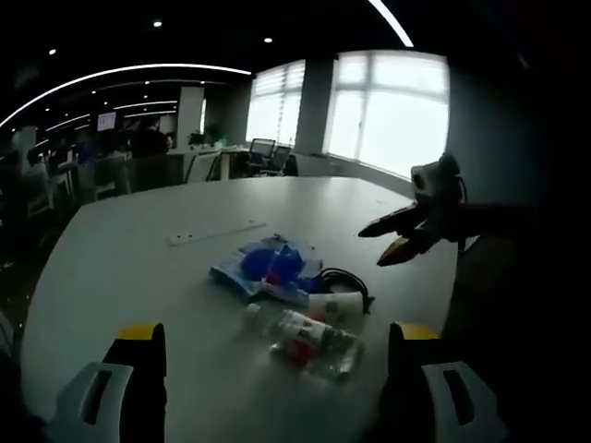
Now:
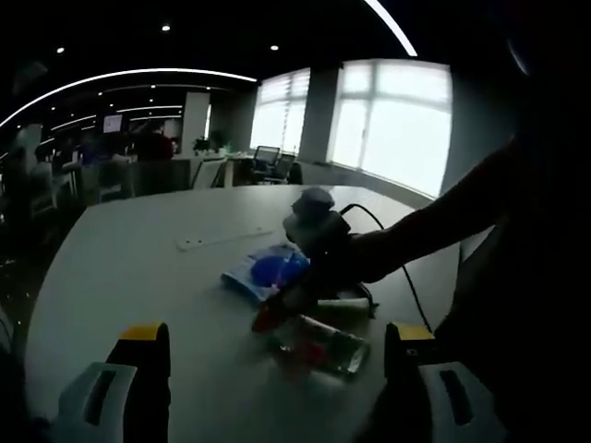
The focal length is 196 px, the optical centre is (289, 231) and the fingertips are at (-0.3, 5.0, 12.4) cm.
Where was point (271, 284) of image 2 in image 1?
[260, 278]
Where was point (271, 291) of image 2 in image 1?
[261, 285]
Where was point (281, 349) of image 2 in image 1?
[271, 347]
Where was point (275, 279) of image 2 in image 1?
[265, 272]
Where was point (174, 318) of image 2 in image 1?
[167, 317]
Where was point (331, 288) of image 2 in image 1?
[323, 281]
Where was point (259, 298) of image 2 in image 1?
[249, 293]
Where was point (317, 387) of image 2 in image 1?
[309, 387]
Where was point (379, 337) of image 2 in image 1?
[377, 335]
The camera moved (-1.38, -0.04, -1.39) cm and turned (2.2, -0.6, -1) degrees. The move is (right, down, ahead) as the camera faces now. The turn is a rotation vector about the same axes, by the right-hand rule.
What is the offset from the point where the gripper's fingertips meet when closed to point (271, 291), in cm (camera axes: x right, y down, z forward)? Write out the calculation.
Same point in image 1: (261, 285)
Lens distortion: small
With the camera's turn undone = (261, 285) rotated by (-2.2, 0.6, 1) degrees = (262, 293)
Disparity in x = 262 - 271 = -9 px, too small to triangulate
Depth ≈ 35.7 cm
Right of the camera ≈ -3.4 cm
Down from the camera ≈ 11.3 cm
From the fingertips = (right, down, depth) - fingertips = (-3.4, 11.3, 35.7) - (-0.3, 5.0, 12.4) = (-3.1, 6.3, 23.3) cm
Would closing now pinch that exact spot? no
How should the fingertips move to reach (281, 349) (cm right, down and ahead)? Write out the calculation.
Same point in image 1: (271, 347)
Lens distortion: too large to triangulate
Depth ≈ 25.6 cm
Right of the camera ≈ -1.3 cm
Down from the camera ≈ 17.8 cm
From the fingertips = (right, down, depth) - fingertips = (-1.3, 17.8, 25.6) - (-0.3, 5.0, 12.4) = (-1.0, 12.8, 13.2) cm
Would closing now pinch that exact spot? no
